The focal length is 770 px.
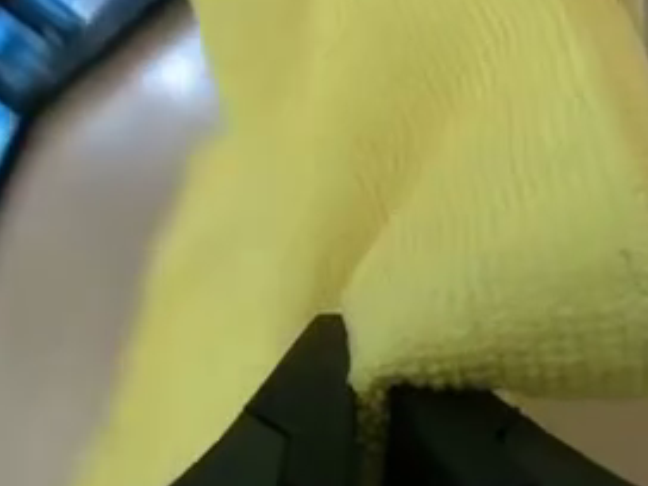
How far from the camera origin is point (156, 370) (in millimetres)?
287

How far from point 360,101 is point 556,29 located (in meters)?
0.04

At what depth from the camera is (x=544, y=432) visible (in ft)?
0.24

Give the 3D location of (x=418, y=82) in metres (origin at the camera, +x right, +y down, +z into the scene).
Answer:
(0.014, -0.024, 0.115)

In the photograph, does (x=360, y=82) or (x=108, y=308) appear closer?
(x=360, y=82)

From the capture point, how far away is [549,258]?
8.4 centimetres

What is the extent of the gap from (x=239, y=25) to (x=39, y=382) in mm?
269

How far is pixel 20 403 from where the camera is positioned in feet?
1.23

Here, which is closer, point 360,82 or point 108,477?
point 360,82

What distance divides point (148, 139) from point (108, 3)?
0.22 metres

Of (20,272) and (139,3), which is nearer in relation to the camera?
(20,272)

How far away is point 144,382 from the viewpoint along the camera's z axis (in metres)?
0.29

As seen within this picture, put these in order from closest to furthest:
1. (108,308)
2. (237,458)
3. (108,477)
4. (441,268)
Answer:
(237,458)
(441,268)
(108,477)
(108,308)

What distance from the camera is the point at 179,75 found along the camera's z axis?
1.481 feet

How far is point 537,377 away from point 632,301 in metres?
0.01

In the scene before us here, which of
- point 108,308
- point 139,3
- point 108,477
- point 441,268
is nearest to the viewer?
point 441,268

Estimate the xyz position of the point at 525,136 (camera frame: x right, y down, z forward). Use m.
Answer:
(0.024, -0.013, 0.094)

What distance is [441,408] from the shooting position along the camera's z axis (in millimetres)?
79

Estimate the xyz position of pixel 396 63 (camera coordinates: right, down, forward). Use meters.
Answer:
(0.011, -0.028, 0.119)

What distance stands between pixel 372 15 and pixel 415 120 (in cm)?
2.5

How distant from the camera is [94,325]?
36.0cm

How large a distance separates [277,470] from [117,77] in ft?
1.68

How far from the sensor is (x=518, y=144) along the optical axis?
0.09 meters
